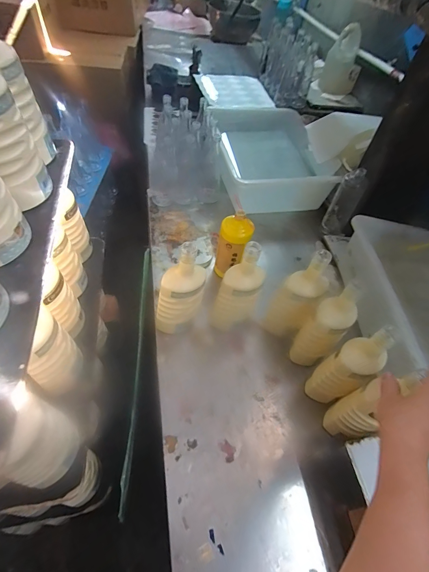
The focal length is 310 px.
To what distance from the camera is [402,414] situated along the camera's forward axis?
0.36 metres

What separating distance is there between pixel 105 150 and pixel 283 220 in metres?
0.74

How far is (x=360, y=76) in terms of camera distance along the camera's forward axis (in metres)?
1.30

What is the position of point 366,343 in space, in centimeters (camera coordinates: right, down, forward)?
(26.4, 10.0, 53.2)

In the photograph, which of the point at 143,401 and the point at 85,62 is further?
the point at 85,62

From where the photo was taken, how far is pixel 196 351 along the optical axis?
2.352 ft

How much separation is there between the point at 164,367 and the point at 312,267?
1.234ft

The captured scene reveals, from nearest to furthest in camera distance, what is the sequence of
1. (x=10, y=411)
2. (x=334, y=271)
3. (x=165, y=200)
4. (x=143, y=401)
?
(x=10, y=411), (x=334, y=271), (x=165, y=200), (x=143, y=401)

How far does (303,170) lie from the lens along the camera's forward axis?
113.6cm

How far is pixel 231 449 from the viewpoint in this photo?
1.924 feet

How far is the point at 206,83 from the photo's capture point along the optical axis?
1307 millimetres

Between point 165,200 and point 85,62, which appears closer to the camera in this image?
point 165,200

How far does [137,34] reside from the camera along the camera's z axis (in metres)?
1.97

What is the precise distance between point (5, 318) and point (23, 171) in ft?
0.77

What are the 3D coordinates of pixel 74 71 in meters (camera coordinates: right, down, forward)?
(-0.827, -1.272, 1.814)

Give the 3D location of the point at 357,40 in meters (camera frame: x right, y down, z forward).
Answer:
(0.578, -0.995, 1.240)

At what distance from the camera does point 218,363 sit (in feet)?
2.29

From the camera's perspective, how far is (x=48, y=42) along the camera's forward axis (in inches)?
63.59

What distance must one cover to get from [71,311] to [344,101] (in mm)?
1428

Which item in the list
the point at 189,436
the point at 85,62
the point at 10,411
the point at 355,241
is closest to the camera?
the point at 10,411

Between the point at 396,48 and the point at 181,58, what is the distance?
1349 mm

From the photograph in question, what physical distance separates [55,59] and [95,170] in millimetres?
1052

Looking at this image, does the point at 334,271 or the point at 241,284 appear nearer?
the point at 241,284
